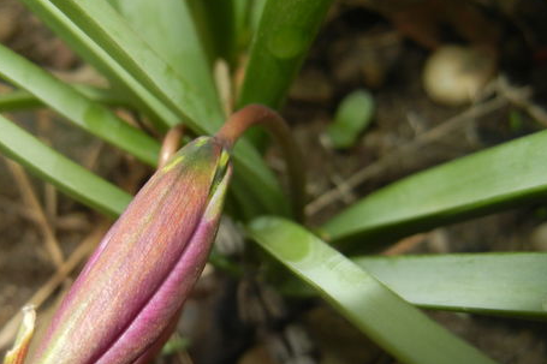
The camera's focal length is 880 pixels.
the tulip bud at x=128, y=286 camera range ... 3 inches
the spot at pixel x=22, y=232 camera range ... 6 inches
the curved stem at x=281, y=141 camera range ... 4 inches
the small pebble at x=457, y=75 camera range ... 7 inches
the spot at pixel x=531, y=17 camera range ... 7 inches
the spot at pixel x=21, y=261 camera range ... 6 inches
